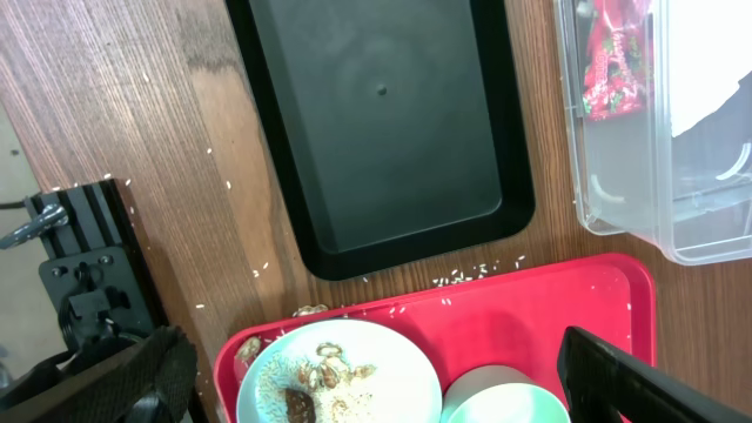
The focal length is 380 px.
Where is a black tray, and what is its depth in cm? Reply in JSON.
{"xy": [389, 129], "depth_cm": 31.8}
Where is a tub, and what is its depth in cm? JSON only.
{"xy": [658, 129], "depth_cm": 23.0}
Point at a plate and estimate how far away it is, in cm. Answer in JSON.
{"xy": [336, 376], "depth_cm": 35.0}
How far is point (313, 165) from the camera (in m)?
0.32
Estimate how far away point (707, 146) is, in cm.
34.1
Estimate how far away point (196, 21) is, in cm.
29.1
